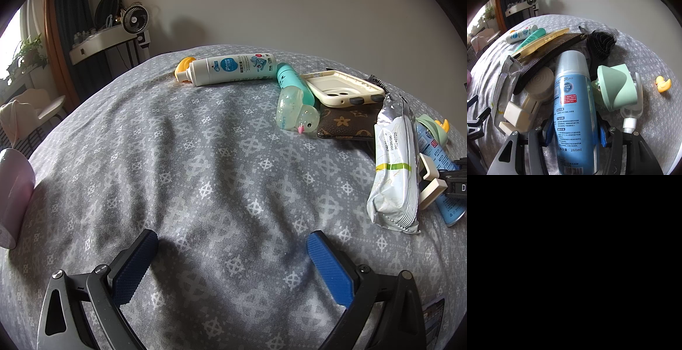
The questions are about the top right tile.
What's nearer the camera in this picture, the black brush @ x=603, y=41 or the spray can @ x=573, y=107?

Between the black brush @ x=603, y=41 and the spray can @ x=573, y=107, the one that comes first in depth is the spray can.

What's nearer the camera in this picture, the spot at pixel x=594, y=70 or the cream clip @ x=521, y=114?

Between the spot at pixel x=594, y=70 and the cream clip @ x=521, y=114, the one that comes first in depth is the cream clip @ x=521, y=114.

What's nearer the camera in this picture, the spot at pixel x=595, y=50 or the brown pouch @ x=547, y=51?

Between the spot at pixel x=595, y=50 and the brown pouch @ x=547, y=51, the one that comes first in depth is the brown pouch @ x=547, y=51.

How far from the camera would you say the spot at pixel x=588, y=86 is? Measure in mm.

In this image, the depth of the spot at pixel x=588, y=86 is roughly 95 mm.

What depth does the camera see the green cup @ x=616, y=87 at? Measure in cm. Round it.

In camera coordinates, the green cup @ x=616, y=87 has a depth of 9 cm.

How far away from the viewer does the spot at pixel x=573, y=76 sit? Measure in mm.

The depth of the spot at pixel x=573, y=76 is 91 mm.

